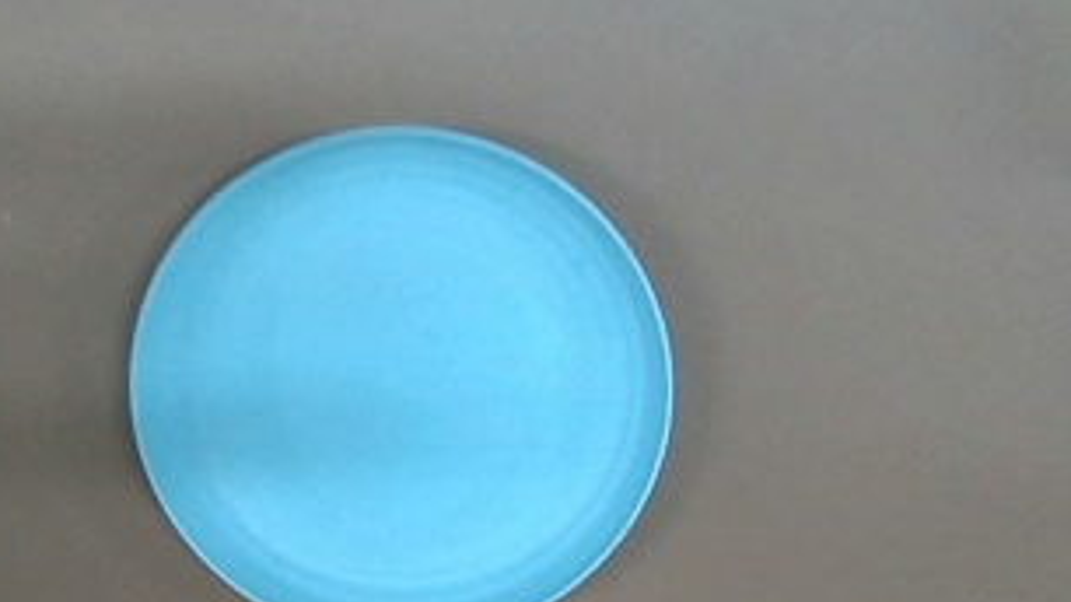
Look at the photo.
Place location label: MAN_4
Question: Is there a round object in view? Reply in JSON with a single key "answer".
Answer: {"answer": "yes"}

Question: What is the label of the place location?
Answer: The place location is labelled MAN_4.

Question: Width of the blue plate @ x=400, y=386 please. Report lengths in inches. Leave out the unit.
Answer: 8.2

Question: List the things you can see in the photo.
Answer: a blue plate, a grey-brown surface

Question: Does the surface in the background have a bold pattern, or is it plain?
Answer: The background surface is plain, with no bold pattern.

